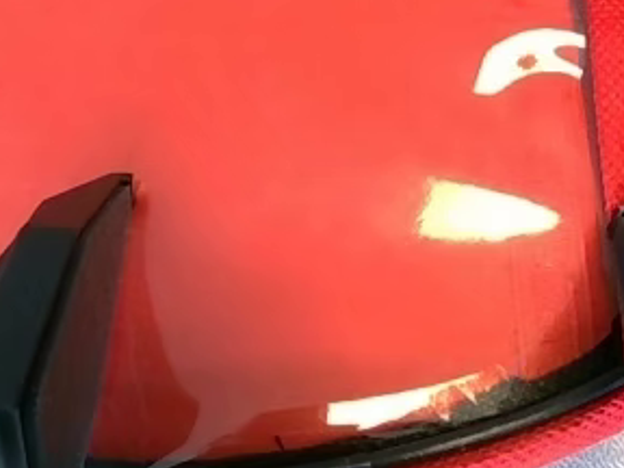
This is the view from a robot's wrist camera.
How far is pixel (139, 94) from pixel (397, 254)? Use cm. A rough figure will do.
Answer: Around 5 centimetres.
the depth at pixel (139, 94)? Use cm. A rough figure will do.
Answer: Around 14 centimetres.
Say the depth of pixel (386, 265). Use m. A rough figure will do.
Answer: Around 0.13 metres.
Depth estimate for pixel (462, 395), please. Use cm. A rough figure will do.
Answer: Around 13 centimetres.
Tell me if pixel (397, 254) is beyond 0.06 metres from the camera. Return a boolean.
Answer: True
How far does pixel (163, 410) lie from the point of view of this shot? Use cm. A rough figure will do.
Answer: Around 13 centimetres.
